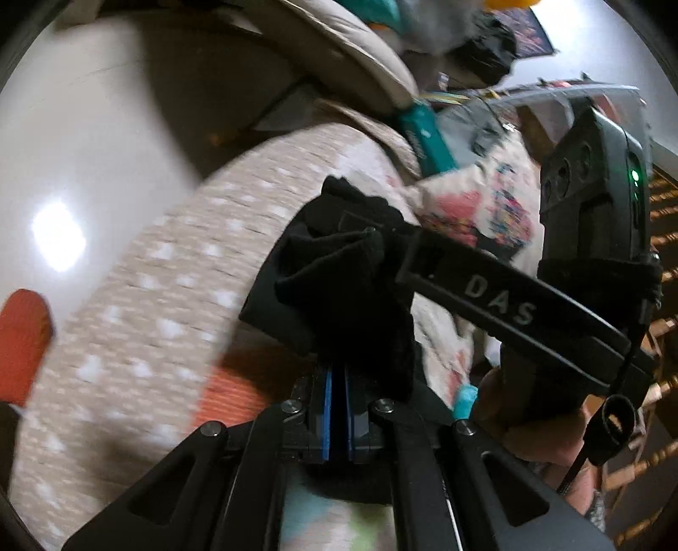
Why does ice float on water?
Ice floats because it is less dense than liquid water.

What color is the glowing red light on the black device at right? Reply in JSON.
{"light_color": "green", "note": "The light is green, not red."}

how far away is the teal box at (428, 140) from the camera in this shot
45.2 centimetres

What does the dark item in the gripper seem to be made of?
Soft fabric

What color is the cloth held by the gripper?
Black

